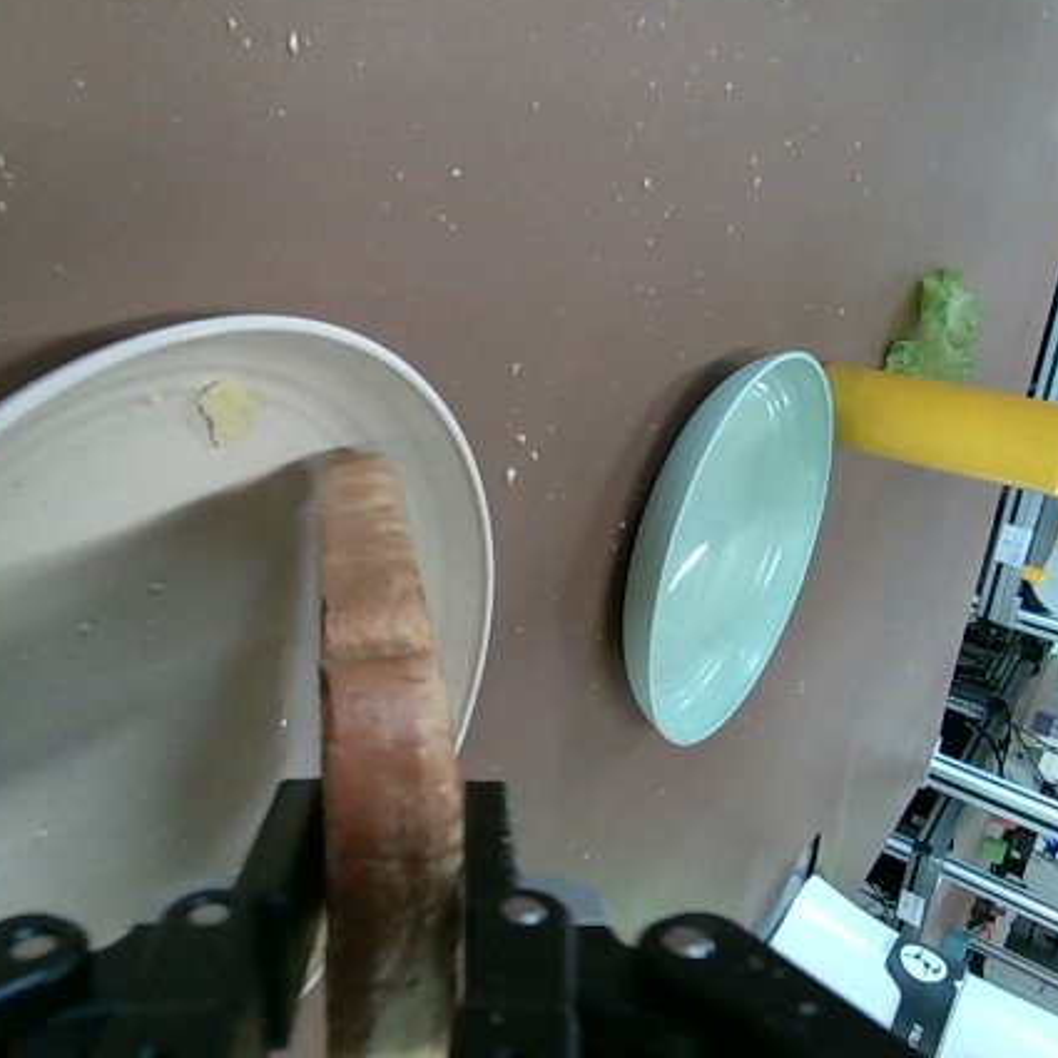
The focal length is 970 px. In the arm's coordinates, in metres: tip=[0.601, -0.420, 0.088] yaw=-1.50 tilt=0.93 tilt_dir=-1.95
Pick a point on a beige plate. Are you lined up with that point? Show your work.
Beige plate: at (26, 688)
Going straight down, the gripper lands at: (108, 649)
Gap right in the image ≈ -0.019 m
Gap up in the image ≈ 0.001 m
Image right, in the arm's axes = (cos(yaw), sin(yaw)) = (cos(-1.50), sin(-1.50)) = (0.071, -0.997)
Image up, in the arm's axes = (-sin(yaw), cos(yaw)) = (0.997, 0.071)
Move = gap right × image right + gap up × image up = -0.019 × (0.071, -0.997) + 0.001 × (0.997, 0.071) = (0.000, 0.019) m
Target = tip + move = (0.601, -0.420) + (0.000, 0.019) = (0.601, -0.401) m
Distance to move = √(0.000² + 0.019²) = 0.019 m
Lined up (within 0.02 m)? 0.019 < 0.02, so yes
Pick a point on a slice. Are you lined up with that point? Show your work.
Slice: at (384, 638)
Going straight down, the gripper lands at: (108, 649)
Gap right in the image ≈ 0.017 m
Gap up in the image ≈ 0.025 m
Image right, in the arm's axes = (cos(yaw), sin(yaw)) = (cos(-1.50), sin(-1.50)) = (0.071, -0.997)
Image up, in the arm's axes = (-sin(yaw), cos(yaw)) = (0.997, 0.071)
Move = gap right × image right + gap up × image up = 0.017 × (0.071, -0.997) + 0.025 × (0.997, 0.071) = (0.026, -0.015) m
Target = tip + move = (0.601, -0.420) + (0.026, -0.015) = (0.627, -0.435) m
Distance to move = √(0.026² + (-0.015)²) = 0.030 m
Lined up (within 0.02 m)? 0.030 ≥ 0.02, so no
